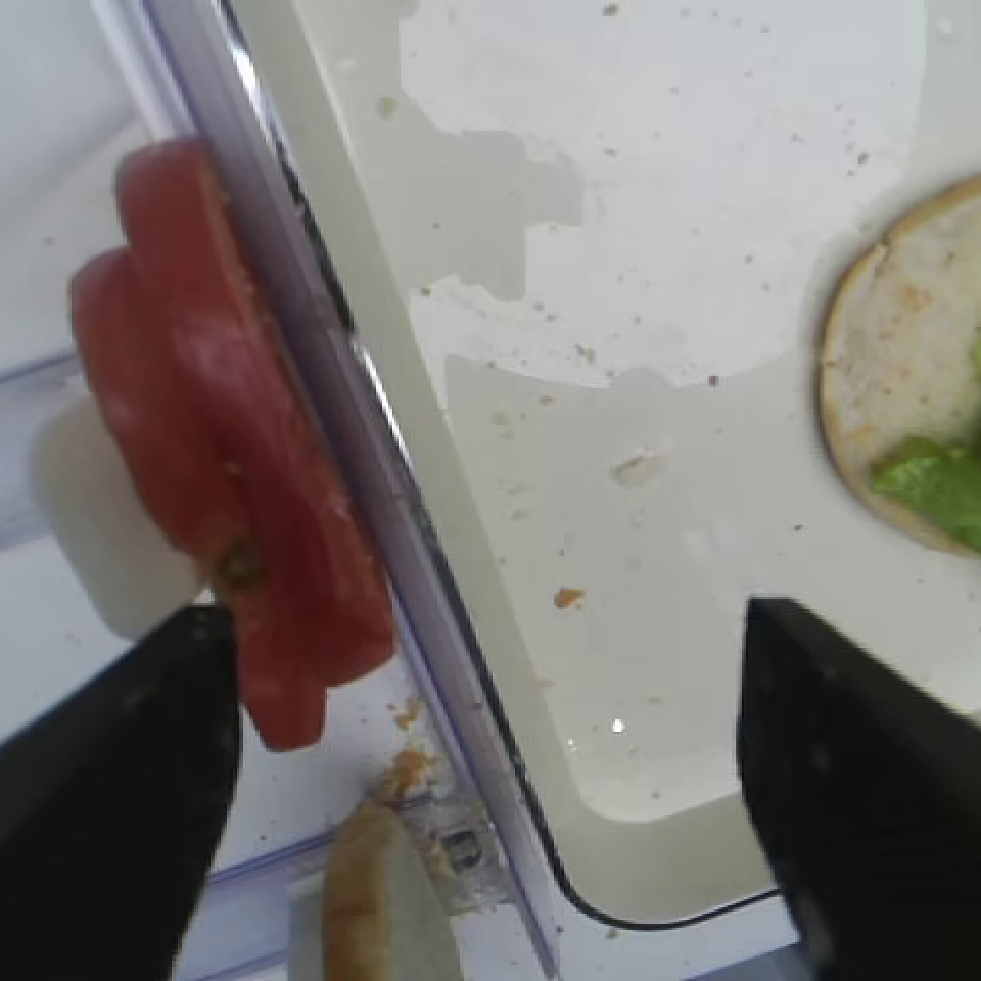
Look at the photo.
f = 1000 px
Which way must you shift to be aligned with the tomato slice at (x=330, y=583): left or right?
left
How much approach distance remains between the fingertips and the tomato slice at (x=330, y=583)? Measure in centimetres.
3.0
